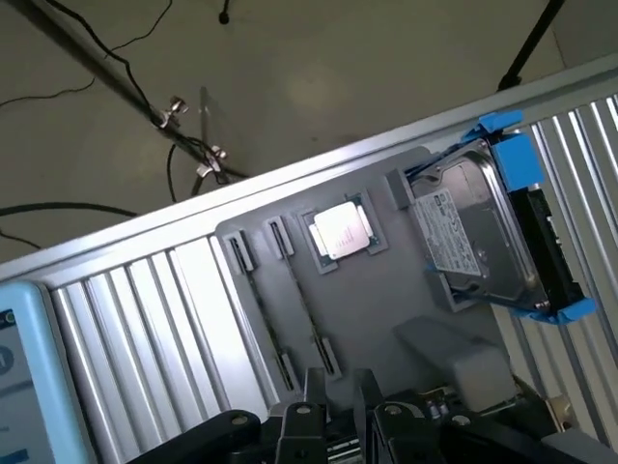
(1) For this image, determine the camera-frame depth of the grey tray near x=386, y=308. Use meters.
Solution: about 0.341 m
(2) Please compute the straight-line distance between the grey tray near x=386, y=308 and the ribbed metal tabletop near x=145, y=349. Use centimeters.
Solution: about 21.9 cm
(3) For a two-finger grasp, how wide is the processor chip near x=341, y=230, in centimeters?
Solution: about 5.0 cm
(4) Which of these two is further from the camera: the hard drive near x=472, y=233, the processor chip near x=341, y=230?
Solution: the processor chip
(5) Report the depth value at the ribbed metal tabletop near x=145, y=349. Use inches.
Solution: about 13.3 in
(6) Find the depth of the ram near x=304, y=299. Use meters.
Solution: about 0.337 m
